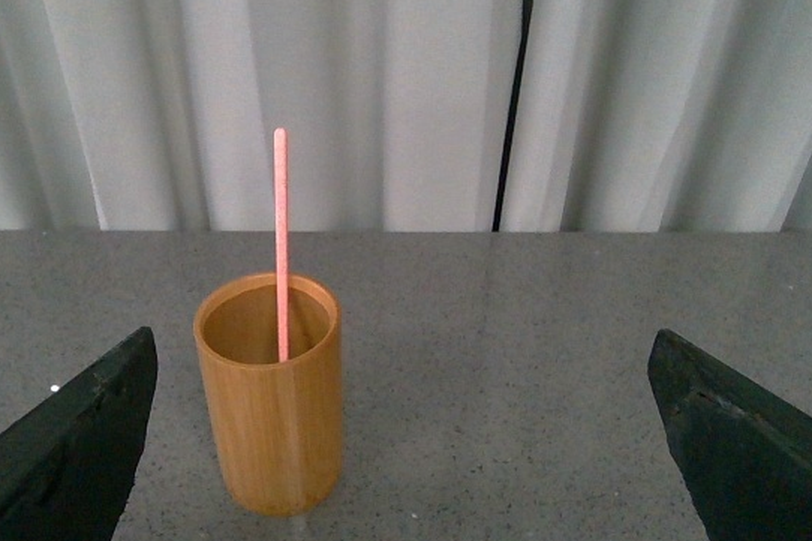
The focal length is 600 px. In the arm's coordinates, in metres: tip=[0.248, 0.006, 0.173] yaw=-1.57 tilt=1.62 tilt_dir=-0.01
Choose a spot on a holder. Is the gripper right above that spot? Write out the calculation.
Holder: pixel (270, 394)
Where the gripper would land: below the image
Offset right in the image ~ -0.049 m
Offset up in the image ~ 0.151 m
Image right, in the arm's axes = (cos(yaw), sin(yaw)) = (cos(-1.57), sin(-1.57)) = (0.001, -1.000)
Image up, in the arm's axes = (-sin(yaw), cos(yaw)) = (1.000, 0.001)
Move = offset right * image right + offset up * image up = -0.049 * (0.001, -1.000) + 0.151 * (1.000, 0.001) = (0.151, 0.049) m
Goal = tip + move = (0.248, 0.006) + (0.151, 0.049) = (0.399, 0.055) m
Distance to move = sqrt(0.151**2 + 0.049**2) = 0.159 m
Lined up (within 0.02 m)? 0.159 >= 0.02, so no
